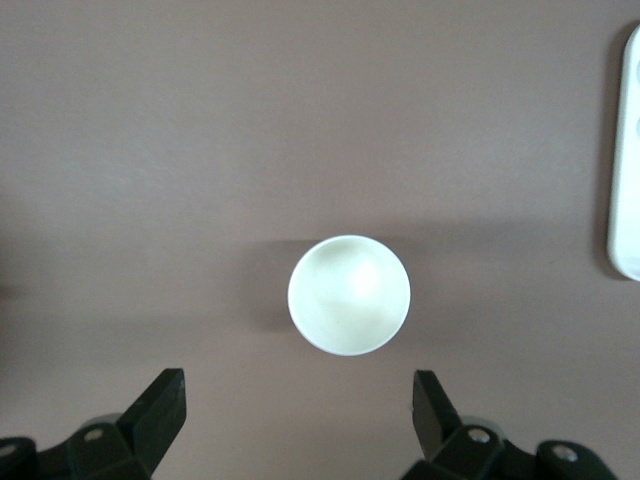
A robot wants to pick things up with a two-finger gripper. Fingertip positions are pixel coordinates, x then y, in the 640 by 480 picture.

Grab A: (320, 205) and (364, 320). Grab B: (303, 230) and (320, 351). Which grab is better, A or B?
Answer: B

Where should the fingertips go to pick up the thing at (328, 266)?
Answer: [[280, 266], [404, 262]]

